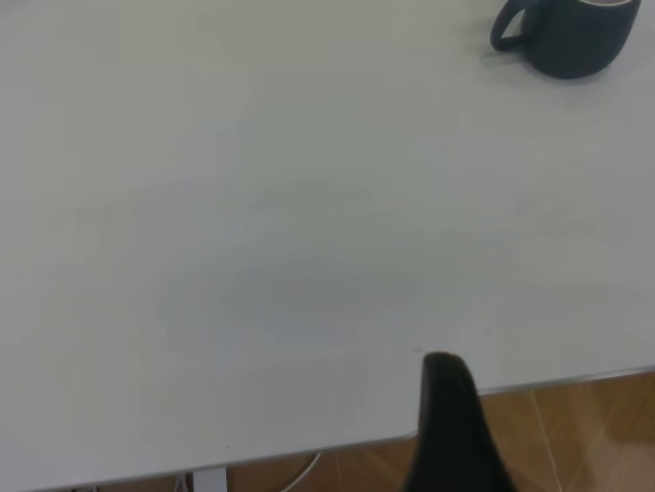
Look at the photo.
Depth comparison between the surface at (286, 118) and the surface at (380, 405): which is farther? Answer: My answer is the surface at (286, 118).
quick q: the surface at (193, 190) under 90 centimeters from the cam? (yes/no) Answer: yes
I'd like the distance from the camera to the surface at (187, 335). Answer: Maybe 47.5 centimeters.
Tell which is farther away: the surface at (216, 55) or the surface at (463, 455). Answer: The surface at (216, 55) sits farther back.
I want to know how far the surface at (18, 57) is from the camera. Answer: The surface at (18, 57) sits about 59.4 centimeters away.
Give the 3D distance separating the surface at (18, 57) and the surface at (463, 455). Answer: About 63.1 centimeters.
